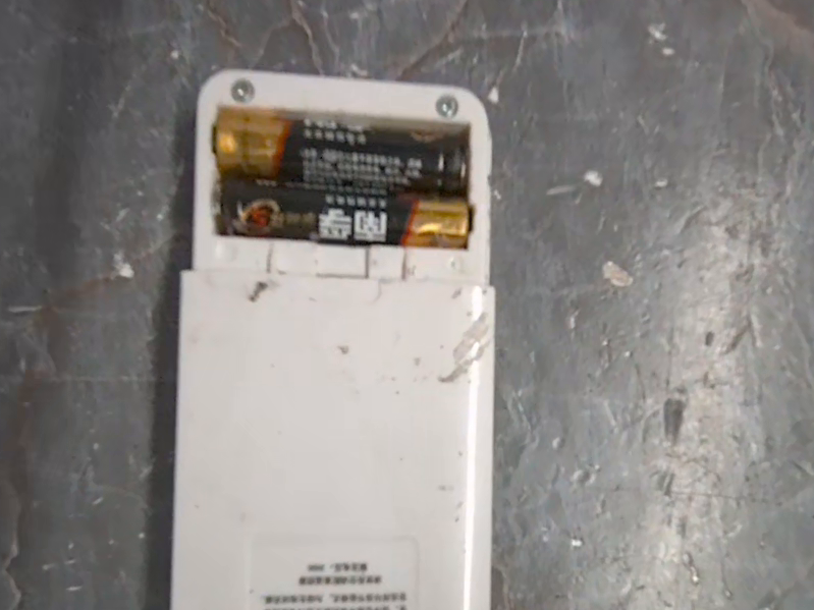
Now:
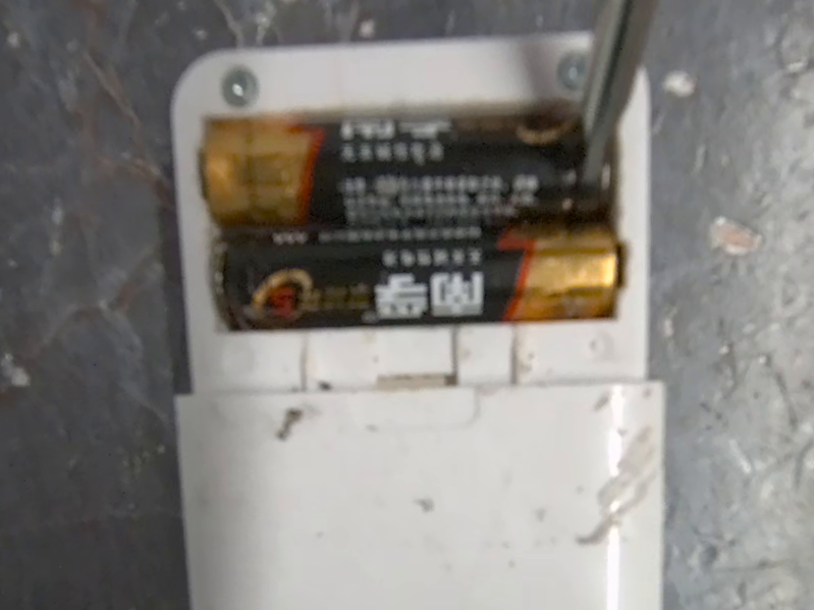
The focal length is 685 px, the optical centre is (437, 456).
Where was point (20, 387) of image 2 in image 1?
[125, 277]
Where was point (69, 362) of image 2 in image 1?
[166, 266]
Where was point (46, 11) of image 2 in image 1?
[201, 43]
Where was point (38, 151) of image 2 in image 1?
[176, 125]
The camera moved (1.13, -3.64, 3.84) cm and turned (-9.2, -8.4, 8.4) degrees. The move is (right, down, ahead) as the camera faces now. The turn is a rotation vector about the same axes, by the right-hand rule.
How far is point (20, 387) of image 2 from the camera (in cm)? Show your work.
In image 1: (125, 277)
Lens distortion: small, but non-square pixels can throw off triangulation
Depth ≈ 9.4 cm
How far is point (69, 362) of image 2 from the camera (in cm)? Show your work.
In image 1: (166, 266)
Lens distortion: small, but non-square pixels can throw off triangulation
Depth ≈ 9.3 cm
